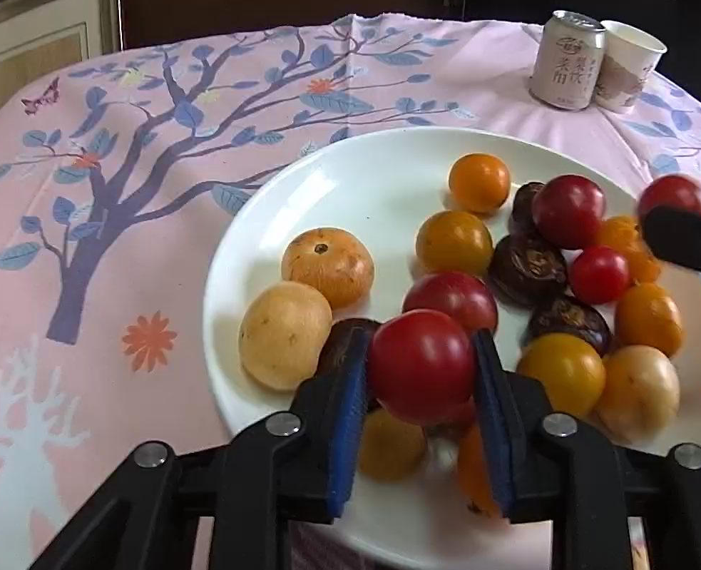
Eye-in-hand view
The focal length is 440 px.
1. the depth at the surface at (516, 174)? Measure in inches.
Relative to the camera, the surface at (516, 174) sits at a depth of 10.4 in.
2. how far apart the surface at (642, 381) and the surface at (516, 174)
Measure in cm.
Taking depth into account, the surface at (642, 381) and the surface at (516, 174) are 16.4 cm apart.
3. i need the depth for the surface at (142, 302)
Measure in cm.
The estimated depth of the surface at (142, 302) from the camera is 22.6 cm.
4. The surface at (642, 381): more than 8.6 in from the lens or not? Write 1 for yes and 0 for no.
0
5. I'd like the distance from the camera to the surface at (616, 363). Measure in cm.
The surface at (616, 363) sits 15.6 cm from the camera.
